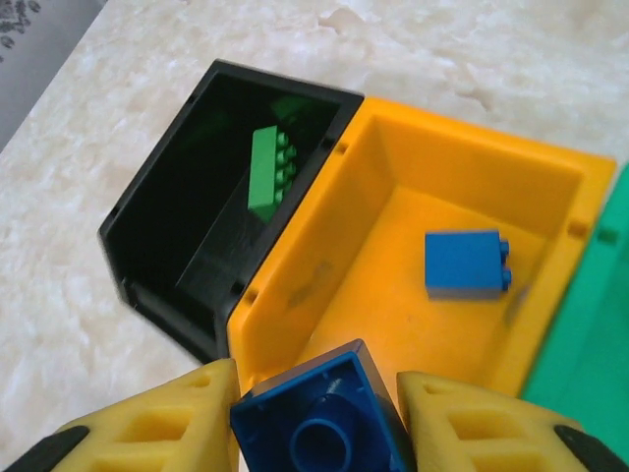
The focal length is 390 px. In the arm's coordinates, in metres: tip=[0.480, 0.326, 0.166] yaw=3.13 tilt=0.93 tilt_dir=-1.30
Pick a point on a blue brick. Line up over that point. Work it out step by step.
Blue brick: pixel (308, 438)
Where the gripper would land: (317, 386)
Error right in the picture ≈ -0.001 m
Error up in the picture ≈ -0.011 m
Picture right, in the arm's axes = (cos(yaw), sin(yaw)) = (cos(3.13), sin(3.13)) = (-1.000, 0.012)
Picture up, in the arm's axes = (-sin(yaw), cos(yaw)) = (-0.012, -1.000)
Move = error right × picture right + error up × picture up = -0.001 × (-1.000, 0.012) + (-0.011) × (-0.012, -1.000) = (0.001, 0.011) m
New position = tip + move = (0.480, 0.326) + (0.001, 0.011) = (0.481, 0.337) m
Length of the move = √(0.001² + 0.011²) = 0.011 m
Already lined up (within 0.02 m)? 0.011 < 0.02, so yes
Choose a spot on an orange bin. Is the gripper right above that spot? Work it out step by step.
Orange bin: pixel (324, 246)
Where the gripper would land: (317, 386)
Error right in the picture ≈ -0.029 m
Error up in the picture ≈ 0.080 m
Picture right, in the arm's axes = (cos(yaw), sin(yaw)) = (cos(3.13), sin(3.13)) = (-1.000, 0.012)
Picture up, in the arm's axes = (-sin(yaw), cos(yaw)) = (-0.012, -1.000)
Move = error right × picture right + error up × picture up = -0.029 × (-1.000, 0.012) + 0.080 × (-0.012, -1.000) = (0.028, -0.080) m
New position = tip + move = (0.480, 0.326) + (0.028, -0.080) = (0.508, 0.246) m
Length of the move = √(0.028² + (-0.080)²) = 0.085 m
Lined up (within 0.02 m)? 0.085 ≥ 0.02, so no
